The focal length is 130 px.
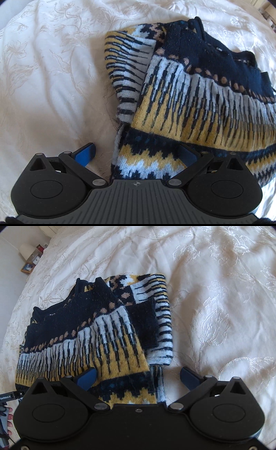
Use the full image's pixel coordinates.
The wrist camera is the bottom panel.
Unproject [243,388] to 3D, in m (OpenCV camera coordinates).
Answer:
(0.069, 0.033, 0.060)

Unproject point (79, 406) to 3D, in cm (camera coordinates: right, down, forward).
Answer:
(-3.0, 3.3, 5.2)

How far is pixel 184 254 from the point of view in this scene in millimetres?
168

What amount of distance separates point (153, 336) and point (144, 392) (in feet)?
0.20

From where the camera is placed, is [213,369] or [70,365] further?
[70,365]

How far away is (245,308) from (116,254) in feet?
0.83

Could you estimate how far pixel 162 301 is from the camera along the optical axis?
0.509 ft

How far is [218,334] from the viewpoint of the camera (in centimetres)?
12.4

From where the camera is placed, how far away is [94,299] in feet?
0.64

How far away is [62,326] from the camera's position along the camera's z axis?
208 millimetres

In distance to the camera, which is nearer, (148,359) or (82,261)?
(148,359)

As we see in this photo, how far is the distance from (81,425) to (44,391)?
0.05m

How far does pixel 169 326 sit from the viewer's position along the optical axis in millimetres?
146

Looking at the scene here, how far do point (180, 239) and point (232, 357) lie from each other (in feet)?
0.71

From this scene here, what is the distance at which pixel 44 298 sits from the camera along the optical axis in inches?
11.61

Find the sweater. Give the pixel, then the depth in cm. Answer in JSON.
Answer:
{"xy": [82, 333], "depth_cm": 17.7}

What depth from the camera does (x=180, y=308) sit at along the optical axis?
15.3 cm

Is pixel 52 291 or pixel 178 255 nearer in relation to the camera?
pixel 178 255
